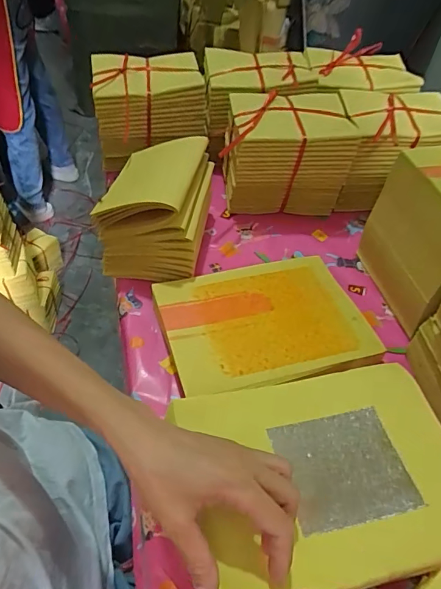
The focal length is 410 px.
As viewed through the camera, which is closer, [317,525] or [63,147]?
[317,525]

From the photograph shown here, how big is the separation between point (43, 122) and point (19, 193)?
0.305 meters

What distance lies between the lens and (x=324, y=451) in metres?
0.353

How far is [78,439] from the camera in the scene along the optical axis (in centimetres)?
54.0

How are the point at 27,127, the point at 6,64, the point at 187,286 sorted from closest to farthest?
the point at 187,286, the point at 6,64, the point at 27,127

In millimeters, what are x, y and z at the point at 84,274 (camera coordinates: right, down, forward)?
(-510, -73, 1516)

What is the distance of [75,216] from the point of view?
5.432 feet

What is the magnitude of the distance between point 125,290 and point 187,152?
196 millimetres

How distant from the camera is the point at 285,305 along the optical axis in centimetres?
50.3

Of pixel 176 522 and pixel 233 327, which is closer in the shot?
pixel 176 522

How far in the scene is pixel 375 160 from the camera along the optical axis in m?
0.588

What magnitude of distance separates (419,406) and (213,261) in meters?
0.313

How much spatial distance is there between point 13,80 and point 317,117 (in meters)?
1.210

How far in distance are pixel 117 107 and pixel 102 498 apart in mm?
532

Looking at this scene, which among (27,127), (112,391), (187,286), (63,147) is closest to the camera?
(112,391)

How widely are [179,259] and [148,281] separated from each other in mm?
54

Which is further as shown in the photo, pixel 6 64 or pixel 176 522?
pixel 6 64

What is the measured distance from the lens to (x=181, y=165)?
0.528 metres

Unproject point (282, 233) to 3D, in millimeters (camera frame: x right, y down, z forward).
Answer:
(90, -87, 616)

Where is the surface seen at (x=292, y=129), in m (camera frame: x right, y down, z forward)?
(0.089, -0.207, 0.542)

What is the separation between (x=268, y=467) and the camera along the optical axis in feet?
0.980

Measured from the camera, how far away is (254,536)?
11.85 inches

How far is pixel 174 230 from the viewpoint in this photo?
0.481 meters
